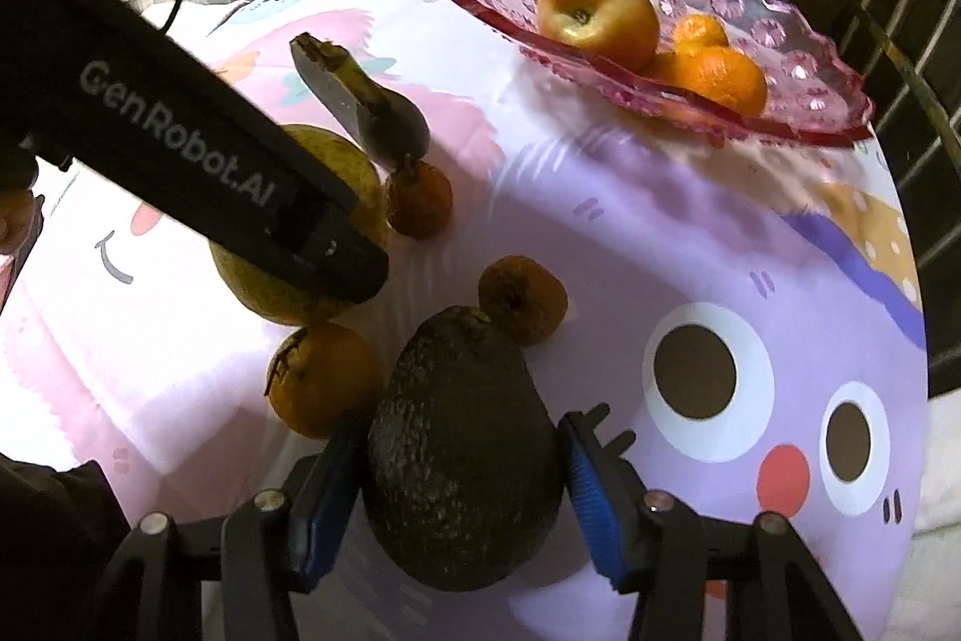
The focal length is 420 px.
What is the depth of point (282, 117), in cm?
22.4
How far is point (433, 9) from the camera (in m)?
0.27
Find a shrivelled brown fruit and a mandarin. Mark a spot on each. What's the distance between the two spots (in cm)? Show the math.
Shrivelled brown fruit: pixel (521, 299), depth ≈ 13.9 cm
Mandarin: pixel (325, 380), depth ≈ 12.1 cm
Gap in the image plane ≈ 6.7 cm
Depth gap = 13.9 − 12.1 = 1.8 cm
Distance = √(gap in the image plane² + depth gap²) = √(6.7² + 1.8²) = 6.9 cm
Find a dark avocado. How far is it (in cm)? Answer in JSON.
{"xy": [461, 455], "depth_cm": 8.6}
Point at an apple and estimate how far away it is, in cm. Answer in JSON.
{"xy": [596, 11], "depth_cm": 15.1}
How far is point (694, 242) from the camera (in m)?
0.17
